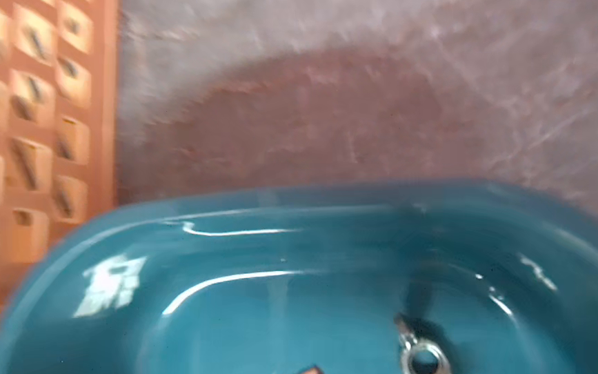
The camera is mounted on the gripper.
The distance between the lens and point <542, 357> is 15.1 cm.
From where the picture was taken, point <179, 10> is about 19.3 cm away.
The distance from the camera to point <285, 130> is 17.8 cm.
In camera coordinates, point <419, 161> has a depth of 16.9 cm.
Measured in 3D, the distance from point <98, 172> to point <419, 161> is 12.0 cm.
